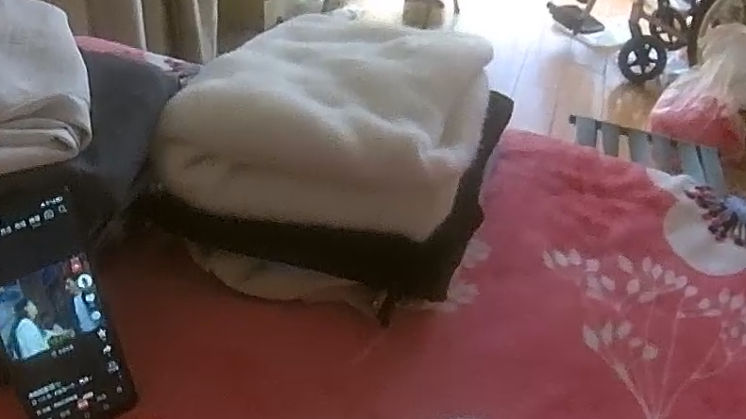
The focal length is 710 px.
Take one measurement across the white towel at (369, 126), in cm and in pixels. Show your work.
Real size ~ 22.1 cm
Edge pixels: (172, 100), (479, 141)
Apparent size = sqrt((479 - 172)**2 + (141 - 100)**2) = 310 px
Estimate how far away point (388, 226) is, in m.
0.473
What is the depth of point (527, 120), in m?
1.748
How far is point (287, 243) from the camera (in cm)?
50.1
